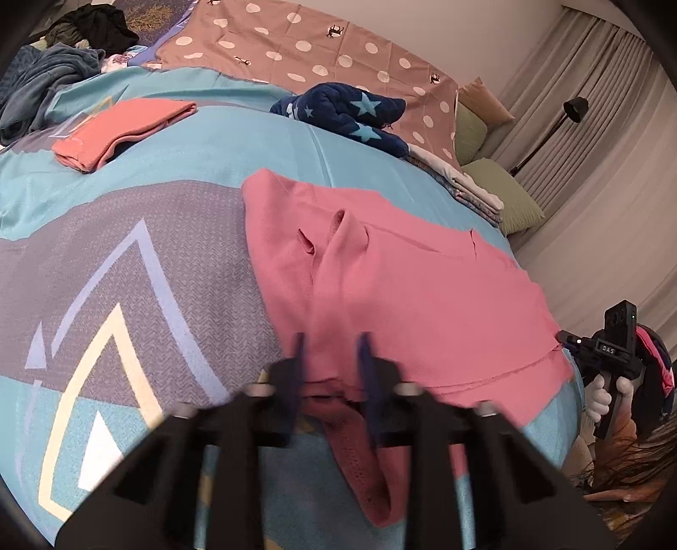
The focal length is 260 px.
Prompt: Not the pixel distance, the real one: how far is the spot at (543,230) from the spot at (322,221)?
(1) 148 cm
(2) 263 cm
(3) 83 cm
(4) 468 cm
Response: 1

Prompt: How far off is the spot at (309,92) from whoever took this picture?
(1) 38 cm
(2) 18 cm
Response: 1

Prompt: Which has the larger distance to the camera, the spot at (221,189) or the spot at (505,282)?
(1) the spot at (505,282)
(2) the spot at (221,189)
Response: 1

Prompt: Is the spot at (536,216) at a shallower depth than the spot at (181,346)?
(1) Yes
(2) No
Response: 2

